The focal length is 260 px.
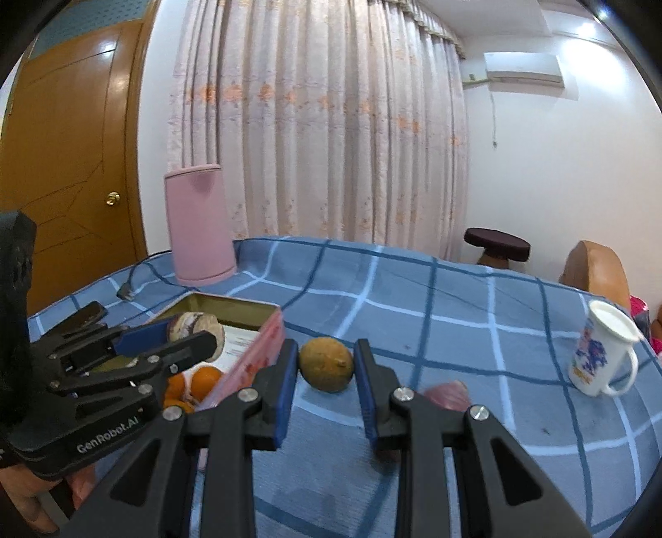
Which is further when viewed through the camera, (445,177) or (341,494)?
(445,177)

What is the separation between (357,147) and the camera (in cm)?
128.5

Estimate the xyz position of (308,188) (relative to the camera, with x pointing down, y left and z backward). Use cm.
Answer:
(-49.8, 8.0, -125.9)

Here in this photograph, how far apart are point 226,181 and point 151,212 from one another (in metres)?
0.38

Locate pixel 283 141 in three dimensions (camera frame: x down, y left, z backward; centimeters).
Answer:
(-68.8, 19.2, -108.0)

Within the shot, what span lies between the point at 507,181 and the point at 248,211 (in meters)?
2.27

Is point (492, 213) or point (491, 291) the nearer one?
point (491, 291)

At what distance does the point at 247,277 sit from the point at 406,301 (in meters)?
0.29

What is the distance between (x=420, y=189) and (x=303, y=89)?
116.9cm

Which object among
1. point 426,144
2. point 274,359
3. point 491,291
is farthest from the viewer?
point 426,144

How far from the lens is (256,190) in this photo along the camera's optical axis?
3.591ft

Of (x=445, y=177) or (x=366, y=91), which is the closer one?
(x=366, y=91)

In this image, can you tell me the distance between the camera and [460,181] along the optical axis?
1988 mm

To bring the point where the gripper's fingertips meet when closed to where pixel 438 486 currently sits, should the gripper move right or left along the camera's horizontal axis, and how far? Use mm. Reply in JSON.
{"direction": "right", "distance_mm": 26}

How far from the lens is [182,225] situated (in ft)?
1.33

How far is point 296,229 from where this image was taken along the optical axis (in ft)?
4.24

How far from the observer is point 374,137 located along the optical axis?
134.7 centimetres

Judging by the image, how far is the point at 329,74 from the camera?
1.04 metres

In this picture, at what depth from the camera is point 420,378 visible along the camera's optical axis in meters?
0.24

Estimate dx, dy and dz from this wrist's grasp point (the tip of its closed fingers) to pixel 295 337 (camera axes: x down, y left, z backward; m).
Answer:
(0.031, 0.036, -0.181)

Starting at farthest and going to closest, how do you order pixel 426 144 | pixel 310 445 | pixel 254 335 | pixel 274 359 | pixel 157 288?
pixel 426 144
pixel 157 288
pixel 254 335
pixel 274 359
pixel 310 445

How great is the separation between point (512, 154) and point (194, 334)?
2.67 metres

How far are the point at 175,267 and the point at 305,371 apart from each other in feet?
1.48

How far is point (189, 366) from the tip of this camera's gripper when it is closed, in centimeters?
7.8

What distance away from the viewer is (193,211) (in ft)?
1.31

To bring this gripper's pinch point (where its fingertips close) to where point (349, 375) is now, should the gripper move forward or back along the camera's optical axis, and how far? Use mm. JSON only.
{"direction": "back", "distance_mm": 20}

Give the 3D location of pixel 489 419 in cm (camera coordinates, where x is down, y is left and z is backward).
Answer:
(4.3, -5.2, -5.9)
